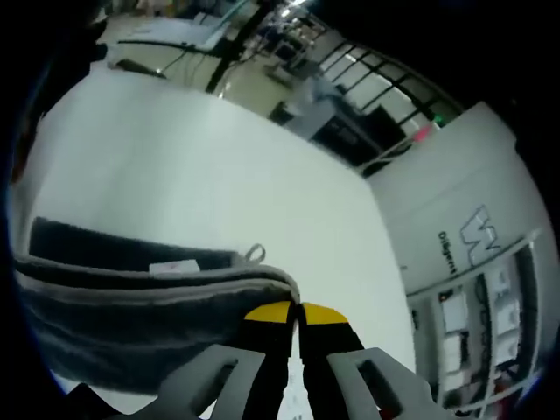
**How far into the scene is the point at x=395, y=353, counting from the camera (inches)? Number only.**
16

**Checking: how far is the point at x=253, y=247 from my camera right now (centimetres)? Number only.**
27

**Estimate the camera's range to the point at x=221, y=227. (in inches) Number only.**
10

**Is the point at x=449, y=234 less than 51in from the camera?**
No.

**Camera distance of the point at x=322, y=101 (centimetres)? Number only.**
180

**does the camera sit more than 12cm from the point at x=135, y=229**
Yes.

